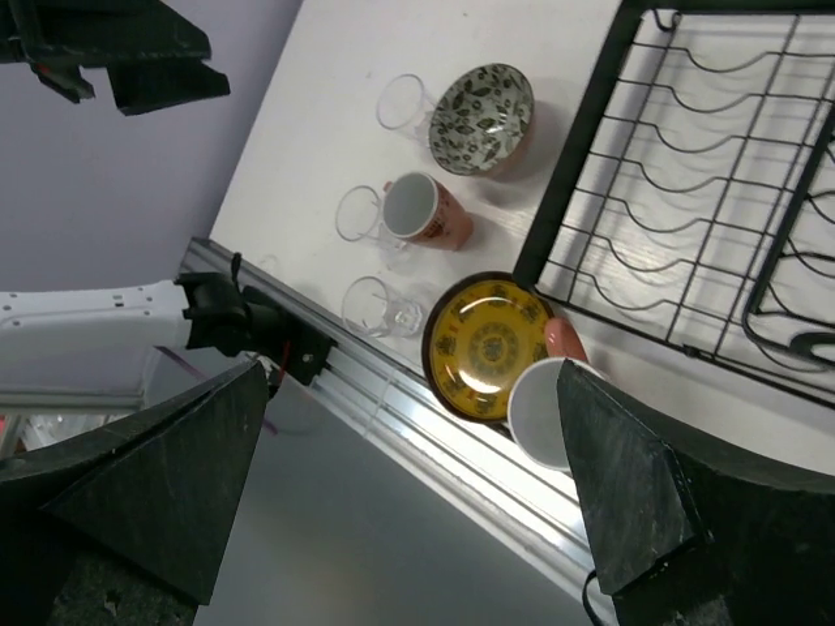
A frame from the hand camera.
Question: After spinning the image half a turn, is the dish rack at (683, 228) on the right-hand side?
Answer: no

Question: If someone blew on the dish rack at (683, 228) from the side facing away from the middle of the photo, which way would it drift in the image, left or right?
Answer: left

